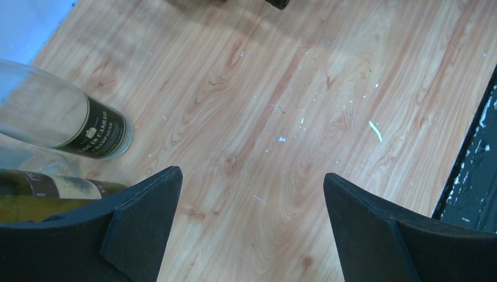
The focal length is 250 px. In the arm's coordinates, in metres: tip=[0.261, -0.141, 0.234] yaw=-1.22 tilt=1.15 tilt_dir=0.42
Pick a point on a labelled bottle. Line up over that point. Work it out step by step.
Labelled bottle: at (54, 117)
Spot straight below the gripper: (276, 198)
Gap right in the picture: about -0.231 m
Gap up in the picture: about 0.073 m
Picture right, in the arm's axes = (cos(yaw), sin(yaw)) = (cos(-1.22), sin(-1.22)) = (0.344, -0.939)
Picture up, in the arm's axes = (-sin(yaw), cos(yaw)) = (0.939, 0.344)
Move = gap right * picture right + gap up * picture up = -0.231 * (0.344, -0.939) + 0.073 * (0.939, 0.344) = (-0.011, 0.242) m
New position = tip + move = (0.261, -0.141) + (-0.011, 0.242) = (0.250, 0.101) m
Distance to move = sqrt((-0.011)^2 + 0.242^2) = 0.242 m
Lined up before the move (within 0.02 m)? 0.242 >= 0.02, so no
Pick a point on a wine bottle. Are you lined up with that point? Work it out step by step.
Wine bottle: at (38, 195)
Spot straight below the gripper: (276, 198)
Gap right in the picture: about -0.200 m
Gap up in the picture: about -0.011 m
Picture right, in the arm's axes = (cos(yaw), sin(yaw)) = (cos(-1.22), sin(-1.22)) = (0.344, -0.939)
Picture up, in the arm's axes = (-sin(yaw), cos(yaw)) = (0.939, 0.344)
Move = gap right * picture right + gap up * picture up = -0.200 * (0.344, -0.939) + (-0.011) * (0.939, 0.344) = (-0.079, 0.184) m
New position = tip + move = (0.261, -0.141) + (-0.079, 0.184) = (0.182, 0.043) m
Distance to move = sqrt((-0.079)^2 + 0.184^2) = 0.200 m
Lined up (within 0.02 m)? 0.200 >= 0.02, so no
